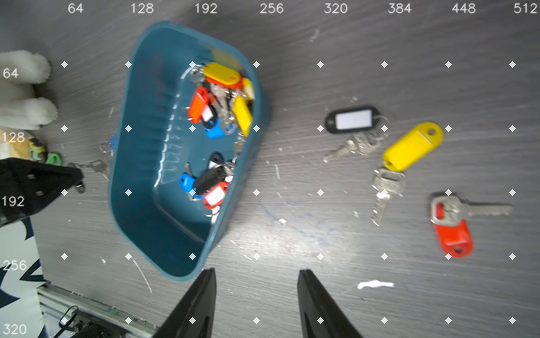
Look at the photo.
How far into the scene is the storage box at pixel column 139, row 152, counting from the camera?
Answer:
around 26 centimeters
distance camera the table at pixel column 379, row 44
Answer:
around 17 centimeters
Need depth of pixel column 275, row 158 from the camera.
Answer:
around 23 centimeters
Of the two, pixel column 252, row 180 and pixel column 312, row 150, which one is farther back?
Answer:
pixel column 252, row 180
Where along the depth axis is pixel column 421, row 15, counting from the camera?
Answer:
around 16 centimeters
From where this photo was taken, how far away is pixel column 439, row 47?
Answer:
around 16 centimeters
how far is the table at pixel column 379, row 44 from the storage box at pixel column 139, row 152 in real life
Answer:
around 30 centimeters
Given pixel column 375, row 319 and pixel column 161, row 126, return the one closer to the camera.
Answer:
pixel column 375, row 319
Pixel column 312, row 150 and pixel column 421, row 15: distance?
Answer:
around 14 centimeters
